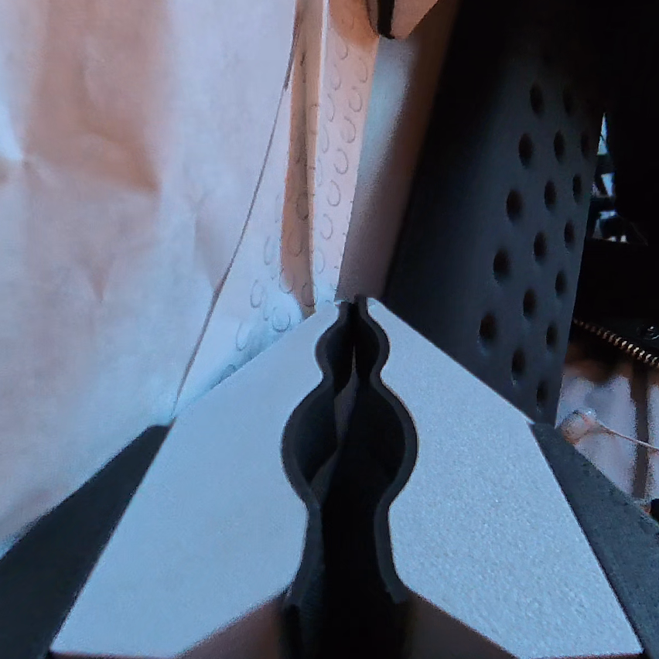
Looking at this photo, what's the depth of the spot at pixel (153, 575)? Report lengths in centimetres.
About 7.2 cm
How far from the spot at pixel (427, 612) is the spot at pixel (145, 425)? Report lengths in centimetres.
About 5.7 cm
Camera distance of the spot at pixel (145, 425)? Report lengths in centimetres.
About 10.4 cm
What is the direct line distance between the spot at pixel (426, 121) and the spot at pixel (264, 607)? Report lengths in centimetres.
About 16.2 cm
